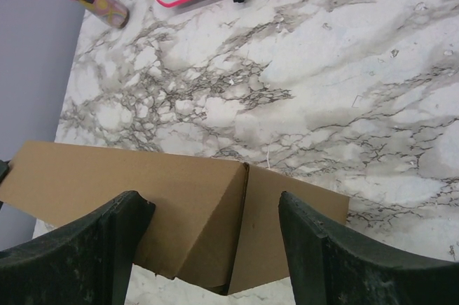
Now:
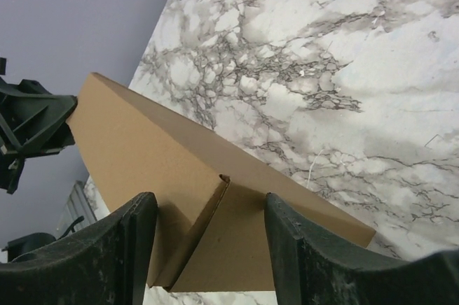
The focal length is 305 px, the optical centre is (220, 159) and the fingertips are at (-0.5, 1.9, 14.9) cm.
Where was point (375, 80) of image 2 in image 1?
[296, 69]
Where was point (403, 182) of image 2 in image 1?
[347, 140]
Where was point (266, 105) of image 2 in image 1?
[208, 118]
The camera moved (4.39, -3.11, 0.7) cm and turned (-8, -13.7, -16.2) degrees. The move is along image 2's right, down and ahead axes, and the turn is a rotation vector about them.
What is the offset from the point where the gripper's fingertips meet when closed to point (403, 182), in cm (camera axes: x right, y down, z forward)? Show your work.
In image 1: (347, 140)
Lens distortion: small
With the camera's turn undone = (347, 140) rotated by (8, 13.7, 16.2) degrees = (452, 145)
Disparity in x = 452 - 403 = 49 px
Pixels from centre = 452 - 220 = 232 px
Depth = (focal length * move right - pixels from centre * move ahead) / disparity = (305 * 4.39 - 232 * 0.7) / 49 = (1338.95 - 162.4) / 49 = 1176.55 / 49 = 24.0 cm
Right of the camera = (x - centre x) * depth / focal length = (403 - 220) * 24.0 / 305 = 14.4 cm
Down from the camera = (y - centre y) * depth / focal length = (182 - 159) * 24.0 / 305 = 1.8 cm
Offset = (right, down, depth) - fingertips = (14.4, 1.8, 24.0) - (-0.5, 1.9, 14.9) = (14.9, -0.1, 9.1) cm
If I closed now, would that point be between the fingertips? no
